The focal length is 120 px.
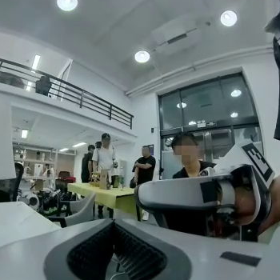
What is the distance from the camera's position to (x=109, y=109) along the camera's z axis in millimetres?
4452

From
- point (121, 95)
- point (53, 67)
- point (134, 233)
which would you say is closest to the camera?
point (134, 233)

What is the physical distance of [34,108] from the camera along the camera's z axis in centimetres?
223.5

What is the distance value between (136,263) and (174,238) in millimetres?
33

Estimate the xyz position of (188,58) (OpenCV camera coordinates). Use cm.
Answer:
(186.4, -300.0, 419.6)

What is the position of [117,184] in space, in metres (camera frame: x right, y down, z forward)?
(-0.309, 0.649, 1.664)

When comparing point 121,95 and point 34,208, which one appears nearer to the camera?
point 34,208

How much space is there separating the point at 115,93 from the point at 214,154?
429.5 cm

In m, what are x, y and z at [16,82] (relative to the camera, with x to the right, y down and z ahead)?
(-3.052, -1.725, 2.059)

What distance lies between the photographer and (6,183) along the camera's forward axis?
0.602 metres

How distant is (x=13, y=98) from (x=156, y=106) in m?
4.767

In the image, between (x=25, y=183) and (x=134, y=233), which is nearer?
(x=134, y=233)

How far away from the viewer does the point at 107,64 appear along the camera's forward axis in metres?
4.367

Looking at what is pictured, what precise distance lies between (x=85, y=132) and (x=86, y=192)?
9.561ft

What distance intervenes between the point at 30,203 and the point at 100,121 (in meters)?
3.067

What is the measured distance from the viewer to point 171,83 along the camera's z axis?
186.90 inches

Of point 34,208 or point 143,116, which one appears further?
point 143,116

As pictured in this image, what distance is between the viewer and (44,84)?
265.6 cm

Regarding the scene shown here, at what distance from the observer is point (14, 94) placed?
1.812 m

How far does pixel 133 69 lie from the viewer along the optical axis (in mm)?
4898

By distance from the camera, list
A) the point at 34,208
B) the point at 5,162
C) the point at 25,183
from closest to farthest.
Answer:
1. the point at 5,162
2. the point at 34,208
3. the point at 25,183

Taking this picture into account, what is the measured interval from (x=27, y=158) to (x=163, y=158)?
438.0 cm

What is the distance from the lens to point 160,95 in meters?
5.337
